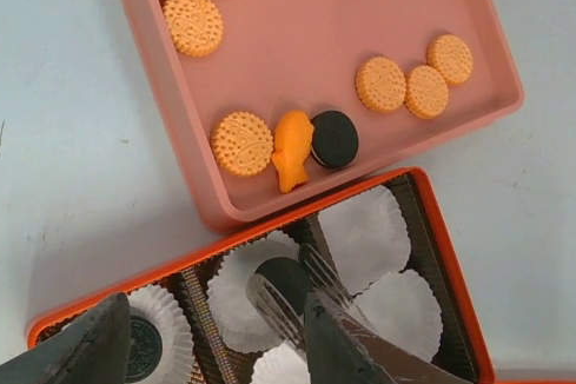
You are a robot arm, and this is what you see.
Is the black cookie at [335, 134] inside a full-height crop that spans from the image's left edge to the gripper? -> no
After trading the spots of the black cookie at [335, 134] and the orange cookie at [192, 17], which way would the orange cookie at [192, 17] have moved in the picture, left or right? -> right
